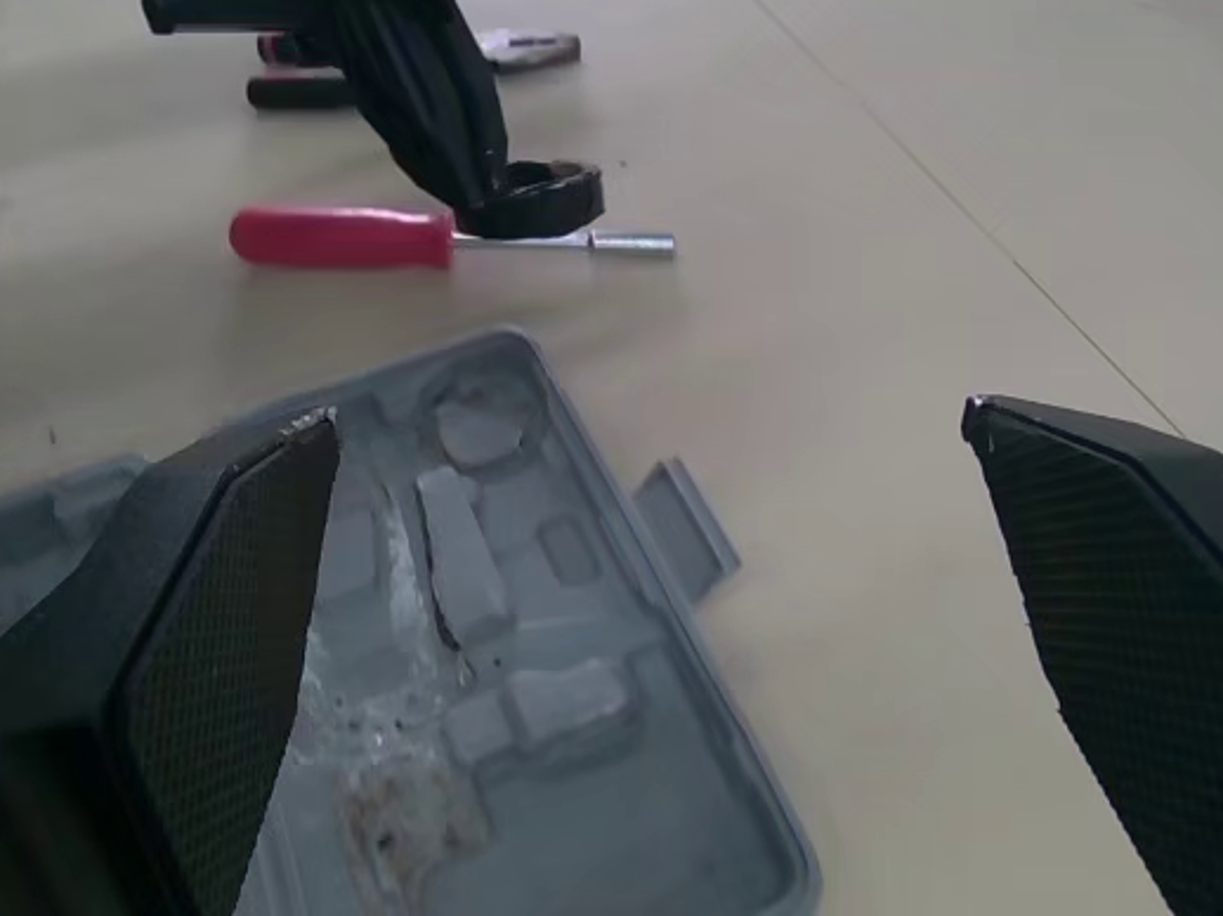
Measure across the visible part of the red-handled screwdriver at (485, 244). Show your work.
True span ≈ 17.0 cm
Opposite edges: (230, 232), (671, 254)
Span in the image = √((671 - 230)² + (254 - 232)²) = 442 px
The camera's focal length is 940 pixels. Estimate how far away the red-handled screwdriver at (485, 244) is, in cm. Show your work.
Distance = focal length · true span / span in the image = 940 · 17.0 / 442 = 36.2 cm
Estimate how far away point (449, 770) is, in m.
0.245
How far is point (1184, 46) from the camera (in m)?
0.447
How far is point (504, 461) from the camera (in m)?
0.302
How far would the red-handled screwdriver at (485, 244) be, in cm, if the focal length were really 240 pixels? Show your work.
Distance = focal length · true span / span in the image = 240 · 17.0 / 442 = 9.2 cm
